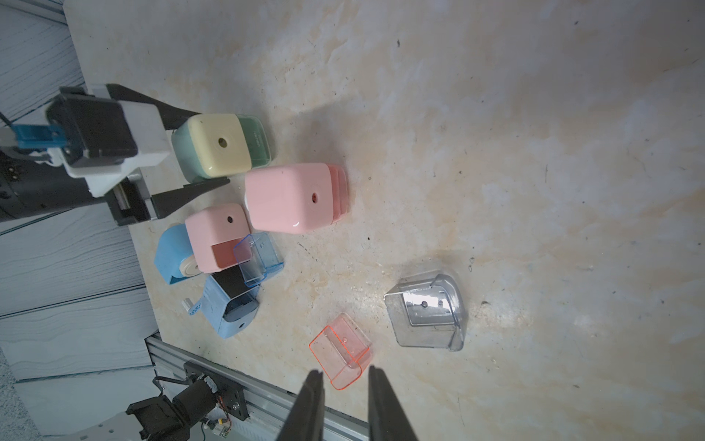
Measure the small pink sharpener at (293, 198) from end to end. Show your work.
Physical size ≈ 9.5 cm
Endpoints: (245, 204), (347, 193)
Size in the image = √((347 - 245)² + (204 - 193)²) = 103 px
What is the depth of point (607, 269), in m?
0.166
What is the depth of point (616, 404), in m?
0.180
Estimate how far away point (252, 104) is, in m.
0.298
